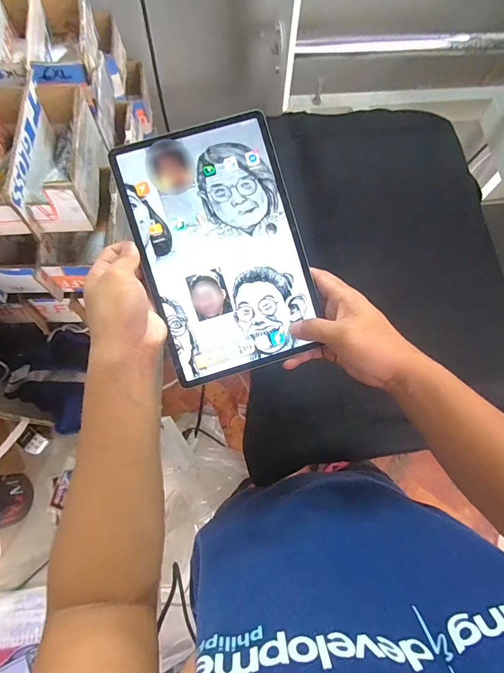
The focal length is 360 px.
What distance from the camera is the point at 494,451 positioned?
30.1 centimetres

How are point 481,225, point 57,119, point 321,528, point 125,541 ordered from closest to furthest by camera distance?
point 125,541
point 321,528
point 57,119
point 481,225

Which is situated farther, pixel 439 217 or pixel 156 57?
pixel 156 57

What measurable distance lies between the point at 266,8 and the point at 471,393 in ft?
2.772

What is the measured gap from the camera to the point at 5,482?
51.8 cm

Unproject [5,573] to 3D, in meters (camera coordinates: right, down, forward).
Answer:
(-0.378, 0.363, 0.552)

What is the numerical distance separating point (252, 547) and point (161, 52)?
912 millimetres

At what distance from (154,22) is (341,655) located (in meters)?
0.967

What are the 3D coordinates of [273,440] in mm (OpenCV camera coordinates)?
(30, 147, 509)

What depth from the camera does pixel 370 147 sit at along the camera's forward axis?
0.676m

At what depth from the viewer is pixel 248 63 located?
0.836m

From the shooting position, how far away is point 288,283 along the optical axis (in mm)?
372

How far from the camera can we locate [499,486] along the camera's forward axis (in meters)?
0.301

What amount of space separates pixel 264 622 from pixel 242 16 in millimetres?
999

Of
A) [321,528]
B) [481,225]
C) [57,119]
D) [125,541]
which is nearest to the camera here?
[125,541]

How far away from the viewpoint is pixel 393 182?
2.179 ft

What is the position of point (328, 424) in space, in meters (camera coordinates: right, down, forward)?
(0.107, 0.123, 0.502)

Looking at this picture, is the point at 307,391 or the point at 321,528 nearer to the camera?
the point at 321,528

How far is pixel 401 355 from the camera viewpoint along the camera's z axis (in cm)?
31.5

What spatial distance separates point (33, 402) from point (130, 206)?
43.8cm

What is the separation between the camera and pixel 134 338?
0.313 metres

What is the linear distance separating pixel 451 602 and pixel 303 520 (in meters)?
0.173
